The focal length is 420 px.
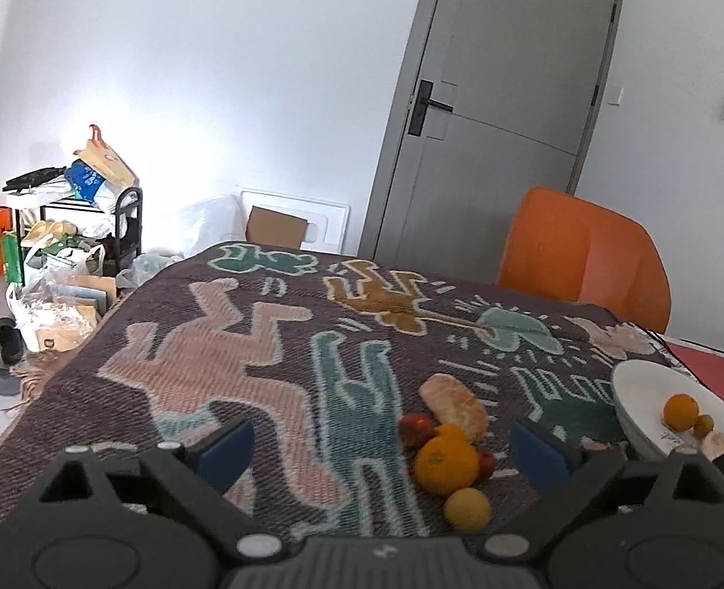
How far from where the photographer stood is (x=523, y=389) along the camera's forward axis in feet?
1.173

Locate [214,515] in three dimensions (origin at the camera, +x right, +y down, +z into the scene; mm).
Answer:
(-27, 39, 66)

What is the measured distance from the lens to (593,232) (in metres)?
0.858

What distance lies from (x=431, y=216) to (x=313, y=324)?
1.455 meters

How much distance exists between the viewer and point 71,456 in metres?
0.077

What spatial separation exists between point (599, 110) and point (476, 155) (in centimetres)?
63.5

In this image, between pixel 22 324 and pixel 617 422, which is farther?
pixel 22 324

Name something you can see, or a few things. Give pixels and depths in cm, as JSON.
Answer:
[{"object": "red fruit", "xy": [415, 429], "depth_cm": 26.2}, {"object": "yellow fruit", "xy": [467, 507], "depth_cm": 20.6}, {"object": "plate", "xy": [639, 390], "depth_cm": 36.0}, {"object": "patterned cloth", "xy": [230, 352], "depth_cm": 32.4}, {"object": "orange chair", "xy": [582, 252], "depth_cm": 85.7}, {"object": "cluttered rack", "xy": [71, 203], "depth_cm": 147.0}]

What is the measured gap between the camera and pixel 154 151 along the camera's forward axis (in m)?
1.609

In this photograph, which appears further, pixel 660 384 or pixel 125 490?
pixel 660 384

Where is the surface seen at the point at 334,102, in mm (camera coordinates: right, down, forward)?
(-115, -768, 1568)

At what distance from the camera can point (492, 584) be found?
4.7 cm

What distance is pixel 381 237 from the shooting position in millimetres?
1793

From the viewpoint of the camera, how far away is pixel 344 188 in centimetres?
171.3

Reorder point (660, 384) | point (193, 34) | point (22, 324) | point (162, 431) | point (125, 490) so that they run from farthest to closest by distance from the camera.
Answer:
1. point (193, 34)
2. point (22, 324)
3. point (660, 384)
4. point (162, 431)
5. point (125, 490)

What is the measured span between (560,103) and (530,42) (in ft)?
0.973

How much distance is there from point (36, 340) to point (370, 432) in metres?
1.271

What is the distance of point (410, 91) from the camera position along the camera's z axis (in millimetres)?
1545
